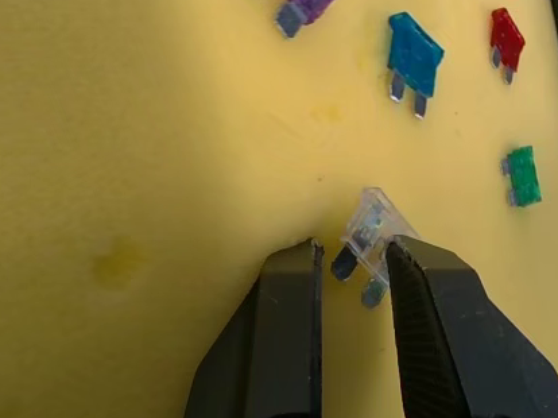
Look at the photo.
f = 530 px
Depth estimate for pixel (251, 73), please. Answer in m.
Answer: Approx. 0.090 m.
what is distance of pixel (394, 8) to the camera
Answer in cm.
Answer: Approx. 12.6 cm.
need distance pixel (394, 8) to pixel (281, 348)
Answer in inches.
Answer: Approx. 3.6 in.
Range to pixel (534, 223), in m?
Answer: Approx. 0.180 m.
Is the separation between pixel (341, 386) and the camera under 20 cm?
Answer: Yes.
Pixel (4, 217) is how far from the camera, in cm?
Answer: Approx. 6.2 cm.
